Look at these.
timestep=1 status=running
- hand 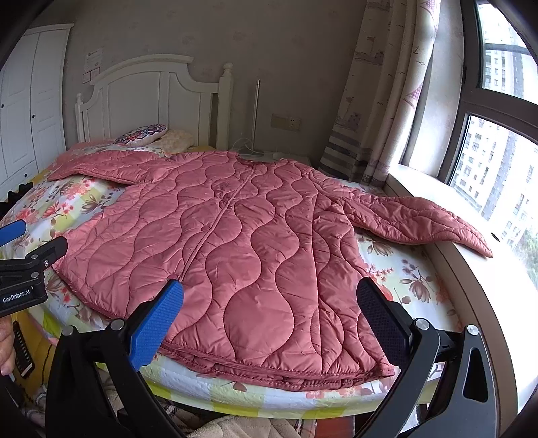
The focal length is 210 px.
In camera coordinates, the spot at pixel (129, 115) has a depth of 114 centimeters.
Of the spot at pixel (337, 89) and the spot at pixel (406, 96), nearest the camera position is the spot at pixel (406, 96).
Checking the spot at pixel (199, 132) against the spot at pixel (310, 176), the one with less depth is the spot at pixel (310, 176).
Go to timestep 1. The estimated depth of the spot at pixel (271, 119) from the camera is 119 centimeters.
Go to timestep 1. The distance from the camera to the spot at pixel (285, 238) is 34 centimeters.
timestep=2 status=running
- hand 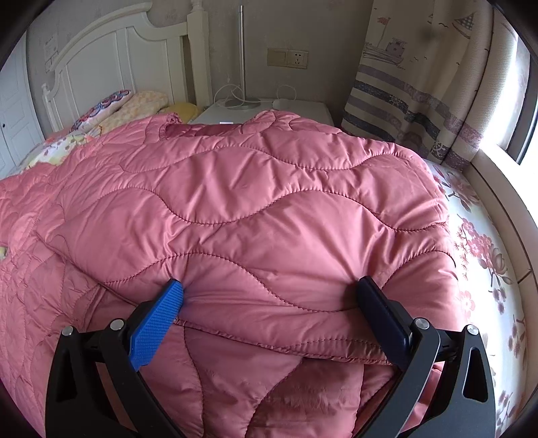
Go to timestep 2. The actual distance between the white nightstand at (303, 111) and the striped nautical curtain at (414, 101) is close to 45 centimeters.
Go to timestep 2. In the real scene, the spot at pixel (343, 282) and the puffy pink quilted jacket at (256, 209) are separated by 6 centimeters, point to point.
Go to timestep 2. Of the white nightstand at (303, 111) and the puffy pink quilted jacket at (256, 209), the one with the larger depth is the white nightstand.
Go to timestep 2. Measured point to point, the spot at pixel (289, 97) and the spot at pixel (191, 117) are 45 centimeters apart.
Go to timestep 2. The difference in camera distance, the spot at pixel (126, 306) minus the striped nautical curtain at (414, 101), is -25 centimeters.
